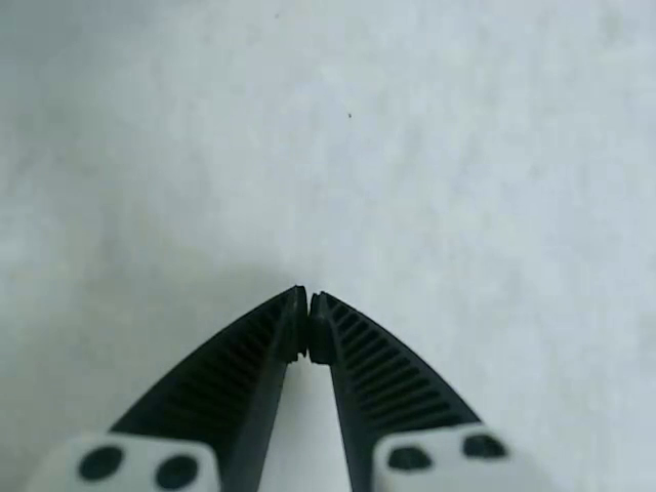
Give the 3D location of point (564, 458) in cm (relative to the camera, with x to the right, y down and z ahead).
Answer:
(6.6, 6.1, 13.4)

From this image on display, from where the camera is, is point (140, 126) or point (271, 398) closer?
point (271, 398)

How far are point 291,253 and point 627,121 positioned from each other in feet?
0.379

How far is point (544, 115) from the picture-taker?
149mm

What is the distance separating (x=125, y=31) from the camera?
15.4cm

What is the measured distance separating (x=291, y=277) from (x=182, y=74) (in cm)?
7.6

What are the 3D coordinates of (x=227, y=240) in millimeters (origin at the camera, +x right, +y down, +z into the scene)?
(-34, -2, 143)

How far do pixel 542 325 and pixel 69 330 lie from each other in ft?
0.465

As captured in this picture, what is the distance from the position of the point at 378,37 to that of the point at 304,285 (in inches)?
3.37

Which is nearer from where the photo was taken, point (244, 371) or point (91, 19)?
point (244, 371)

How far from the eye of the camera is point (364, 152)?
0.147m

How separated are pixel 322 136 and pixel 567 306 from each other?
0.092 metres

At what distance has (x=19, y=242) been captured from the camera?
143mm

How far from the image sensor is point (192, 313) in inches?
5.50

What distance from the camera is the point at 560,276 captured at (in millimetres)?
141

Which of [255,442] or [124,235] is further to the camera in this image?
[124,235]

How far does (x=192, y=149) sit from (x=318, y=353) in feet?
0.252

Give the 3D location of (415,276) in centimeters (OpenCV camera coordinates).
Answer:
(2.4, 0.9, 14.1)

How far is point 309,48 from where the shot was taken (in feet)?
0.502

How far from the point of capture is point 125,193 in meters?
0.145

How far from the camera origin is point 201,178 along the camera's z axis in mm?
146
